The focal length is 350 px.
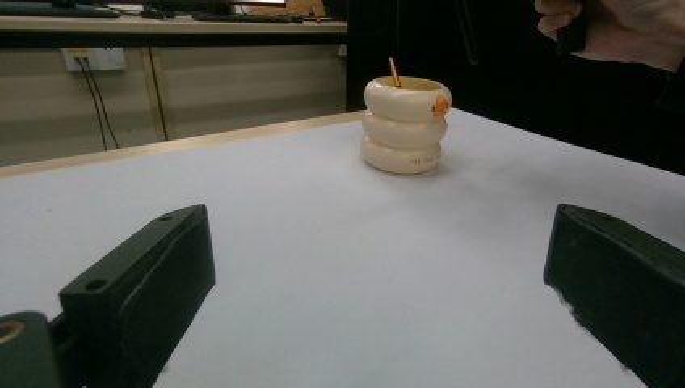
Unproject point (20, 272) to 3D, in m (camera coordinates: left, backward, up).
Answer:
(0.226, -0.244, -0.055)

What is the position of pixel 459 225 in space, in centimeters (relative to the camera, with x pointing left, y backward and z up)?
(-11.0, -33.0, -2.9)

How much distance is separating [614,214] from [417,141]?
0.718ft

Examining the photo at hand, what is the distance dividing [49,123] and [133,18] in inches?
19.70

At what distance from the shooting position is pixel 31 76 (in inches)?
44.55

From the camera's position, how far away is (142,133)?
142.0 cm

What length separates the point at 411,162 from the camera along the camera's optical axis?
404 millimetres

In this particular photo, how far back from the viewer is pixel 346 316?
0.227 metres

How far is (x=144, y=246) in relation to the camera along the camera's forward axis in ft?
0.225

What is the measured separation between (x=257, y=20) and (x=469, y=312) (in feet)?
5.790

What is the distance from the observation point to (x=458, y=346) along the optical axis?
211mm

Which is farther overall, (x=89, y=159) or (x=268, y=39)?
(x=268, y=39)

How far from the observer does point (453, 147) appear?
511mm

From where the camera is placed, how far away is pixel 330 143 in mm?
500

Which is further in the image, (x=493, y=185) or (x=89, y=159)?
(x=89, y=159)

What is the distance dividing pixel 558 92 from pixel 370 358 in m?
1.112

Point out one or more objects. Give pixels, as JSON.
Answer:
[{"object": "thin orange-tipped stick", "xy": [395, 75]}]
